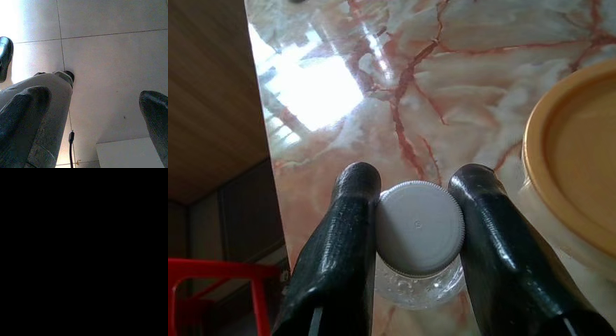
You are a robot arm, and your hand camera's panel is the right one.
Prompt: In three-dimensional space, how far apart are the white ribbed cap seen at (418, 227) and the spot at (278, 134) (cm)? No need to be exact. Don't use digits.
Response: twenty-seven centimetres

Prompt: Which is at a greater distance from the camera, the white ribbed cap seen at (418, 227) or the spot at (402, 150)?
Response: the spot at (402, 150)

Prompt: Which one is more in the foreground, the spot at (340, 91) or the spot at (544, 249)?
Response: the spot at (544, 249)

